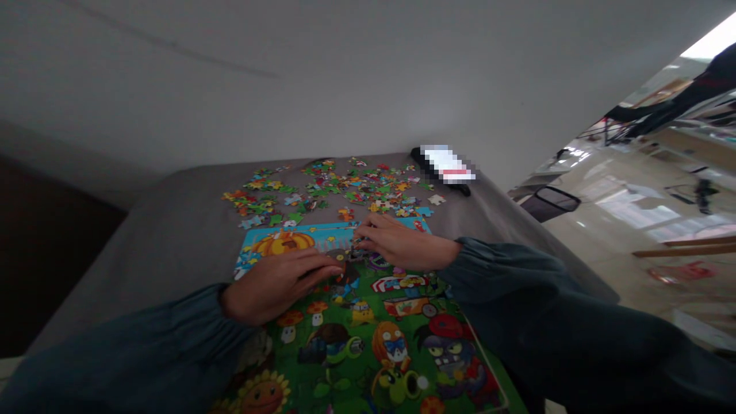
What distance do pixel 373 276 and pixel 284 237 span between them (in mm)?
160

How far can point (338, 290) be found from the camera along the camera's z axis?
9.55 inches

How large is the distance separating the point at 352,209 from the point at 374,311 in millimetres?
208

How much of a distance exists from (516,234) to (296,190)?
0.43 m

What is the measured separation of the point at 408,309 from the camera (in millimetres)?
230

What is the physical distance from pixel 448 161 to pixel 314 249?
415 millimetres

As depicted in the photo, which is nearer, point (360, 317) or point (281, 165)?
point (360, 317)

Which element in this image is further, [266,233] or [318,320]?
[266,233]

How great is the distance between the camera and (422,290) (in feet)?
0.82

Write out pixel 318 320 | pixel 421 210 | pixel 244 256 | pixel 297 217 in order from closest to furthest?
pixel 318 320 < pixel 244 256 < pixel 297 217 < pixel 421 210

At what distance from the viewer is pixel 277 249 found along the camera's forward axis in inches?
10.99

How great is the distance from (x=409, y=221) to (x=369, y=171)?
0.628 feet

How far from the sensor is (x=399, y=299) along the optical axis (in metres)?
0.24

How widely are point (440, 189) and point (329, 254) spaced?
29.0 cm

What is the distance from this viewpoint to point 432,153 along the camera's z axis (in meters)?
0.45

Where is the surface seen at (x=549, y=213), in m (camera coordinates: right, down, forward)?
(1.083, 0.043, 1.136)

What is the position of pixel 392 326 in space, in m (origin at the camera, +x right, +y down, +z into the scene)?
(0.022, 0.184, 0.216)

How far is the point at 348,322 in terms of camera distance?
216mm

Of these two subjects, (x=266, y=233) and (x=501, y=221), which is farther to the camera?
(x=501, y=221)

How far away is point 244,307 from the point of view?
0.16 metres

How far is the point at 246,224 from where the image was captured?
30.8 centimetres

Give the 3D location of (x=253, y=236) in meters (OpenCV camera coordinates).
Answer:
(-0.191, 0.060, 0.292)

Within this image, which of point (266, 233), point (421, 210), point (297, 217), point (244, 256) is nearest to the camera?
point (244, 256)
